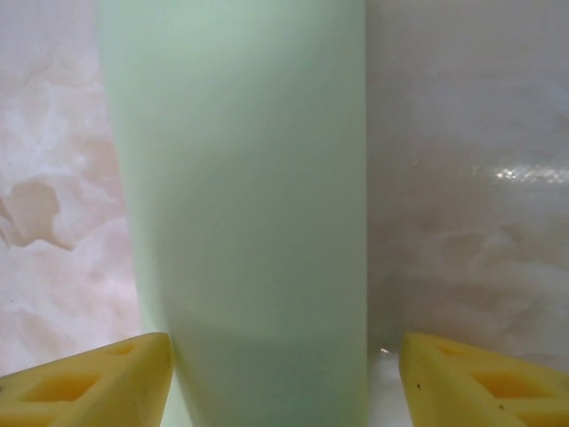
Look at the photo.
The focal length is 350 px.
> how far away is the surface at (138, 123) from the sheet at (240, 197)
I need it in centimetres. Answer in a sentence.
The vector from the sheet at (240, 197) to the surface at (138, 123) has a length of 3.8 cm.
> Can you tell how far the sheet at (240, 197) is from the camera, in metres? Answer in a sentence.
Measured from the camera, the sheet at (240, 197) is 0.086 m away.
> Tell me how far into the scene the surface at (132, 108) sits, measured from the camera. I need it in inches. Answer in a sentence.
The surface at (132, 108) is at a depth of 3.8 in.
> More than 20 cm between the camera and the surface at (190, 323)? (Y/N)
N
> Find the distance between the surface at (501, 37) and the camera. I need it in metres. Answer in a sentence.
The range from the camera to the surface at (501, 37) is 0.075 m.
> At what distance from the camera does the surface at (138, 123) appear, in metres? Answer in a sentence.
The camera sees the surface at (138, 123) at a depth of 0.097 m.
